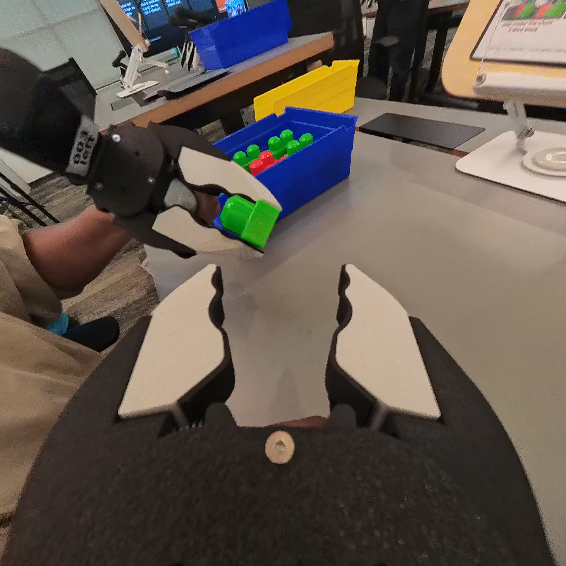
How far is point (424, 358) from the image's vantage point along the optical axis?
73 millimetres

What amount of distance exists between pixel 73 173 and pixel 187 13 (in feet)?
3.77

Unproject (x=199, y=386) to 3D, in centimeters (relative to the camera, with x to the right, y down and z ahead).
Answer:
(-2.3, 2.8, 6.5)

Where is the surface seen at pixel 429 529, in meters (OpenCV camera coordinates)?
(0.024, 0.041, 0.039)

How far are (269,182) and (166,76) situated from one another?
112.0 cm

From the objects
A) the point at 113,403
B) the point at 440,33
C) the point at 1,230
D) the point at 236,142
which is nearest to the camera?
the point at 113,403

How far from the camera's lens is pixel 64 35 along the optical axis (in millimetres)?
3228

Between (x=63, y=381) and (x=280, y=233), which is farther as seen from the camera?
(x=280, y=233)

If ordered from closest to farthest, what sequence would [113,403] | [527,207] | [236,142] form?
[113,403]
[527,207]
[236,142]

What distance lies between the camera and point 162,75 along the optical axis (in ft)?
3.67

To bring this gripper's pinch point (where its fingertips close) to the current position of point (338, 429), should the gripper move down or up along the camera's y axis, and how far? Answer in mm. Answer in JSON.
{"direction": "down", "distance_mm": 42}

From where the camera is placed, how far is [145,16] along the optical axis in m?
2.63

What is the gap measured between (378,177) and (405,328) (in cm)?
45.4

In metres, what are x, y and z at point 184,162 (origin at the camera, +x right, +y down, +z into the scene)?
(-0.080, -0.098, 0.194)

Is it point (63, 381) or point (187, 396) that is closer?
point (187, 396)

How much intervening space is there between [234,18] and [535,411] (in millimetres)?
1103

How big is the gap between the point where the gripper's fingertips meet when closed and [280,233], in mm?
287

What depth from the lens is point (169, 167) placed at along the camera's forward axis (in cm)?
19.5

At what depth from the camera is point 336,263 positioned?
1.131 ft

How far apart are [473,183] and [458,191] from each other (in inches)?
1.19

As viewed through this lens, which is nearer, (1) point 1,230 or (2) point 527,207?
(1) point 1,230

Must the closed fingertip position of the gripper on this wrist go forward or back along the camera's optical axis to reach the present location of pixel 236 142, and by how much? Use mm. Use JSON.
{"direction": "forward", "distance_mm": 365}

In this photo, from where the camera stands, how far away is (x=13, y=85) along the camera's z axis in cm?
11.1

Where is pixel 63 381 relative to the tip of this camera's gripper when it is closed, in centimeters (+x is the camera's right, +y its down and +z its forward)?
(-23.1, 11.3, 10.7)

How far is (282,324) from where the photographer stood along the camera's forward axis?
0.30 metres

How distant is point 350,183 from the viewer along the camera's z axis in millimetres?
465

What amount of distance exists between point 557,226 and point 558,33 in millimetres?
208
